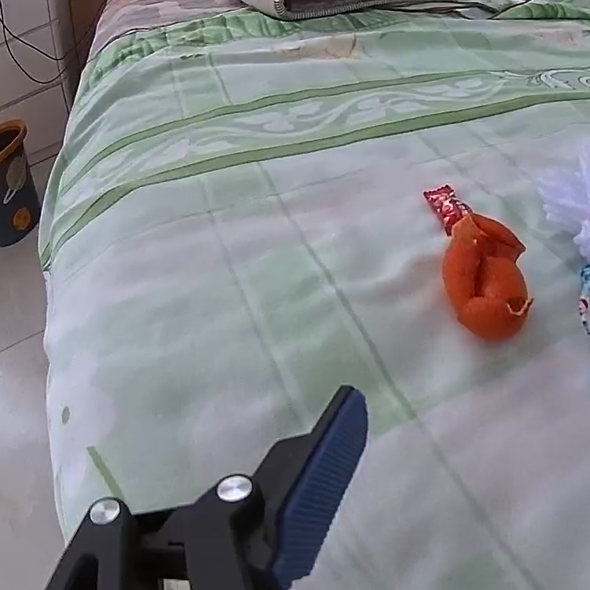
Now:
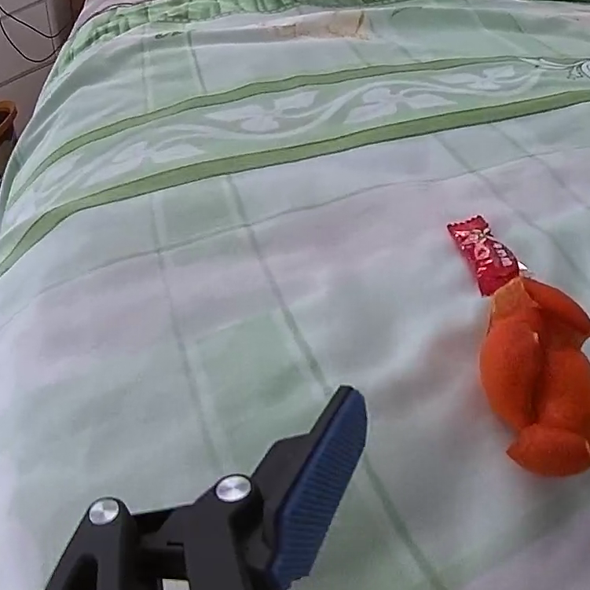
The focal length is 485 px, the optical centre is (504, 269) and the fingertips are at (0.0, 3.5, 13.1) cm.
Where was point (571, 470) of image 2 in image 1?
[503, 333]
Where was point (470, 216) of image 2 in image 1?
[440, 185]
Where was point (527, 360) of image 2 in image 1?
[471, 259]
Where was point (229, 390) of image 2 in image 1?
[267, 292]
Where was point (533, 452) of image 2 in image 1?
[473, 312]
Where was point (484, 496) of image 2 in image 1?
[444, 355]
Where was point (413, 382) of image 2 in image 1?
[396, 287]
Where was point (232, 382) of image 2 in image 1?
[269, 289]
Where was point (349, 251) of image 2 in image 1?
[352, 210]
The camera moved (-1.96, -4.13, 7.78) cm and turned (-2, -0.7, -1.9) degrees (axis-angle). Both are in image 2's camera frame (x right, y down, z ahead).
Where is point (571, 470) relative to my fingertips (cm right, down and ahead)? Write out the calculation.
Same point in image 1: (503, 333)
Lens distortion: too large to triangulate
Depth by eye ≈ 13.4 cm
Right of the camera ≈ 2.0 cm
Down from the camera ≈ 6.0 cm
Offset = (right, down, depth) - fingertips = (2.0, 6.0, 13.4) - (0.0, 3.5, 13.1) = (2.0, 2.5, 0.3) cm
Is that point where the fingertips would close? no
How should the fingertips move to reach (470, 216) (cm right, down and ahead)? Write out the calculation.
Same point in image 1: (440, 185)
Lens distortion: small
Corrected for the turn = (440, 185) rotated by (2, 0.7, 1.9) degrees = (449, 166)
Disparity in y = 166 - 216 = -50 px
Pixels from centre = 166 - 269 = -103 px
Depth = (focal length * move down - pixels from centre * move ahead) / disparity = (485 * (-4.13) - (-103) * 7.78) / (-50) = (-2003.05 - (-801.34)) / (-50) = -1201.71 / (-50) = 24.0 cm
Right of the camera = (x - centre x) * depth / focal length = (470 - 504) * 24.0 / 485 = -1.7 cm
Down from the camera = (y - centre y) * depth / focal length = (216 - 269) * 24.0 / 485 = -2.6 cm
Offset = (right, down, depth) - fingertips = (-1.7, -2.6, 24.0) - (0.0, 3.5, 13.1) = (-1.7, -6.1, 10.9) cm
Is that point where the fingertips would close? no
